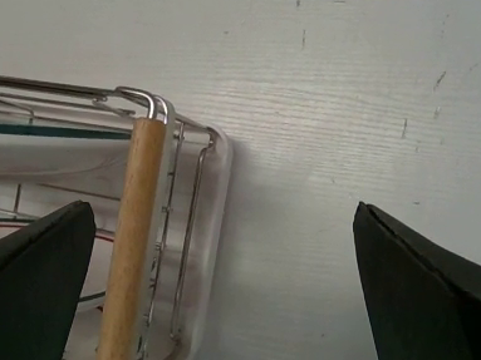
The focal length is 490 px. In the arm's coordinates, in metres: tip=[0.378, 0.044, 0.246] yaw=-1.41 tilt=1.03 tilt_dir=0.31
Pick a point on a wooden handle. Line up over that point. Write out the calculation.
Wooden handle: at (122, 302)
Spot straight below the gripper: (309, 219)
Error right in the image ≈ -0.060 m
Error up in the image ≈ -0.037 m
Image right, in the arm's axes = (cos(yaw), sin(yaw)) = (cos(-1.41), sin(-1.41)) = (0.160, -0.987)
Image up, in the arm's axes = (-sin(yaw), cos(yaw)) = (0.987, 0.160)
Move = error right · image right + error up · image up = -0.060 · (0.160, -0.987) + (-0.037) · (0.987, 0.160) = (-0.046, 0.053) m
Goal = tip + move = (0.378, 0.044) + (-0.046, 0.053) = (0.332, 0.097) m
Distance to move = √((-0.046)² + 0.053²) = 0.070 m
Already lined up (within 0.02 m)? 0.070 ≥ 0.02, so no
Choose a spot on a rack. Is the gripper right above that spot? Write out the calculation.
Rack: at (197, 157)
Spot straight below the gripper: (309, 219)
Error right in the image ≈ -0.084 m
Error up in the image ≈ 0.048 m
Image right, in the arm's axes = (cos(yaw), sin(yaw)) = (cos(-1.41), sin(-1.41)) = (0.160, -0.987)
Image up, in the arm's axes = (-sin(yaw), cos(yaw)) = (0.987, 0.160)
Move = error right · image right + error up · image up = -0.084 · (0.160, -0.987) + 0.048 · (0.987, 0.160) = (0.034, 0.091) m
Goal = tip + move = (0.378, 0.044) + (0.034, 0.091) = (0.412, 0.135) m
Distance to move = √(0.034² + 0.091²) = 0.097 m
Lined up (within 0.02 m)? 0.097 ≥ 0.02, so no
